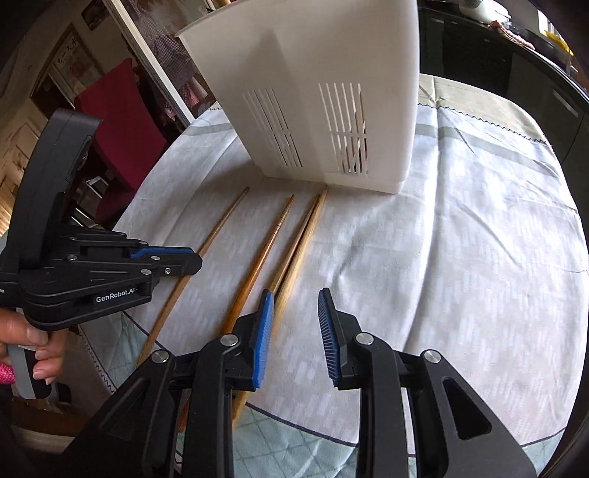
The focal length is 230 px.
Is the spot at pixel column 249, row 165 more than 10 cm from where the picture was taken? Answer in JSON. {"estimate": true}
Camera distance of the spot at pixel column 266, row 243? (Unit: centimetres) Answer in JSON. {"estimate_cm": 17.6}
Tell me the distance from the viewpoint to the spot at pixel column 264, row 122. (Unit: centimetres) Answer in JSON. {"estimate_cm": 14.6}
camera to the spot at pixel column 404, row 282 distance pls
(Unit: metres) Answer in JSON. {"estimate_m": 0.135}
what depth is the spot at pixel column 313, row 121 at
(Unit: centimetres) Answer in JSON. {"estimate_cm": 13.0}
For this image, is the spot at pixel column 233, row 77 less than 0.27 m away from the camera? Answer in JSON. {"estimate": true}
